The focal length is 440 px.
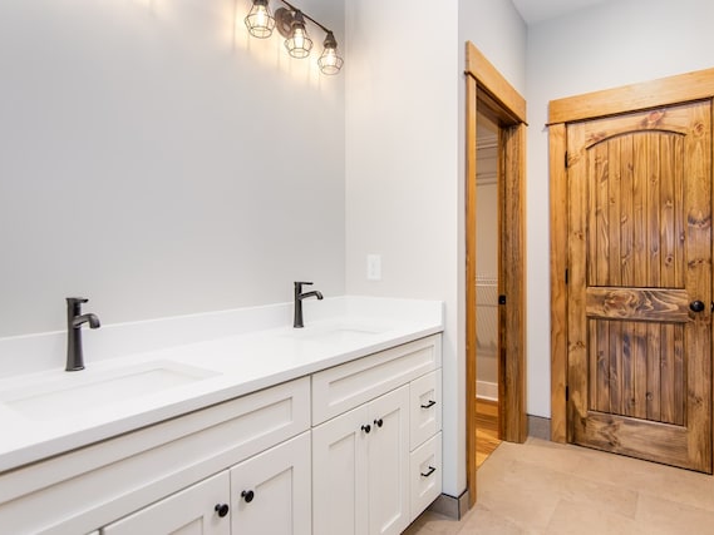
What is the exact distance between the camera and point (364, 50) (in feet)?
7.40

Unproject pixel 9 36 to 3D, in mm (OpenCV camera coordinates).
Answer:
(-937, -622, 1155)

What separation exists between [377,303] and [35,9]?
1.69 metres

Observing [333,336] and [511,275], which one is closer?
[333,336]

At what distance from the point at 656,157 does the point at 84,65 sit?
109 inches

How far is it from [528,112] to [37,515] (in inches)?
122

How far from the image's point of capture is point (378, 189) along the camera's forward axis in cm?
223

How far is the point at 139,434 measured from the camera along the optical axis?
2.86 feet

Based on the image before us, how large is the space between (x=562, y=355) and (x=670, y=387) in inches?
22.0

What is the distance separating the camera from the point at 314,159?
213 centimetres

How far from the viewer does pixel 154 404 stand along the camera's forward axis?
904mm

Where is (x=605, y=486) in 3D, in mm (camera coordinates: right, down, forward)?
(1266, 1121, 2280)

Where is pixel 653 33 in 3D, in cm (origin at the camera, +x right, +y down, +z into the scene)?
(167, -132, 253)

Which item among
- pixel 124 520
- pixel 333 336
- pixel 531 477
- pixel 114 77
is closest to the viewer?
pixel 124 520

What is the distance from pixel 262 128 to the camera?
1865 millimetres

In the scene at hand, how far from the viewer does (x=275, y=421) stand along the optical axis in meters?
1.18

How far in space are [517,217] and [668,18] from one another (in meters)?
1.32

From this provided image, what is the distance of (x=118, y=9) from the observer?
4.54ft

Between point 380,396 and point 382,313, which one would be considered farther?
point 382,313

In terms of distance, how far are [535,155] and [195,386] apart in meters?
2.61

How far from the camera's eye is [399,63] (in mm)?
2128

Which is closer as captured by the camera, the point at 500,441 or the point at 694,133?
the point at 694,133

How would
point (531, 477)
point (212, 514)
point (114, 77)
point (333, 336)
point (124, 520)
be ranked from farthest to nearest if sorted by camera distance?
point (531, 477) → point (333, 336) → point (114, 77) → point (212, 514) → point (124, 520)
